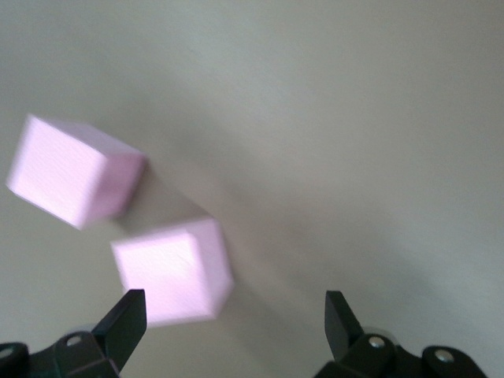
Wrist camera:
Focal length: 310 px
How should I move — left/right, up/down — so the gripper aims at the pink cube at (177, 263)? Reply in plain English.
Shift it 1.7 inches to the left and 0.3 inches up.
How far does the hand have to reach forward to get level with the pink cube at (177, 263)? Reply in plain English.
Approximately 2.0 inches.
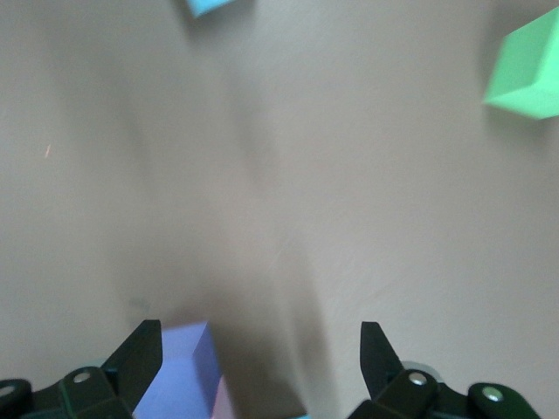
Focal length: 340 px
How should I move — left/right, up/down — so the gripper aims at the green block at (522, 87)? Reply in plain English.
Shift it 7.8 inches to the right and 6.0 inches up.
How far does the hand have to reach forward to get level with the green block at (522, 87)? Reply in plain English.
Approximately 4.4 inches.
